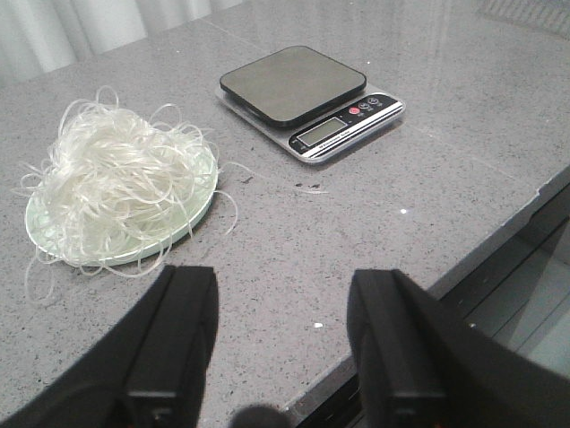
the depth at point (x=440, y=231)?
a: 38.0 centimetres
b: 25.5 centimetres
a: 38.0 centimetres
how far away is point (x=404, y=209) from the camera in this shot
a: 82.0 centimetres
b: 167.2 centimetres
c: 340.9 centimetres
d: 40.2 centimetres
d: 40.2 centimetres
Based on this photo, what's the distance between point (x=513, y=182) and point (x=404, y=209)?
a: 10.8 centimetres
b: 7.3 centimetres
a: 10.8 centimetres
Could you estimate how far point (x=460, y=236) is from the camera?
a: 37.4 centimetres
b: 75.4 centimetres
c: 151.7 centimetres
a: 37.4 centimetres
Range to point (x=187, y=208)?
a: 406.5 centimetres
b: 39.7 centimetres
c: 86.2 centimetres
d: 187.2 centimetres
b: 39.7 centimetres
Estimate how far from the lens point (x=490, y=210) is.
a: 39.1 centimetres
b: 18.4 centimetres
a: 39.1 centimetres
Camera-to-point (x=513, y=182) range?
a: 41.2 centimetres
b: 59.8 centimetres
a: 41.2 centimetres
